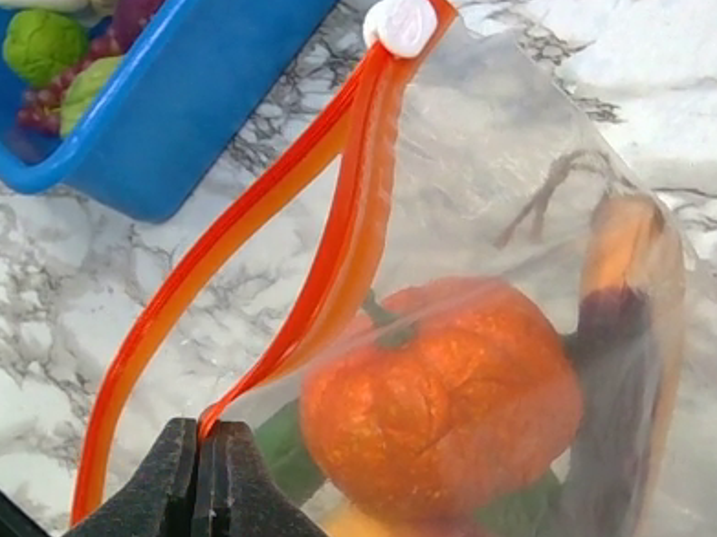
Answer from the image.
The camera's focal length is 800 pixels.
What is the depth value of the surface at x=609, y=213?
~9.4 inches

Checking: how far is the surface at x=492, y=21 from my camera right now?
~20.7 inches

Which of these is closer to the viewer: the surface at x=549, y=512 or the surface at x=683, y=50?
The surface at x=549, y=512

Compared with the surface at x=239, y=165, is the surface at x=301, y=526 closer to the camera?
Yes

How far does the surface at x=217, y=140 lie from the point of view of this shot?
~22.4 inches

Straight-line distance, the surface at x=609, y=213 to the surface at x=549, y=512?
~3.5 inches

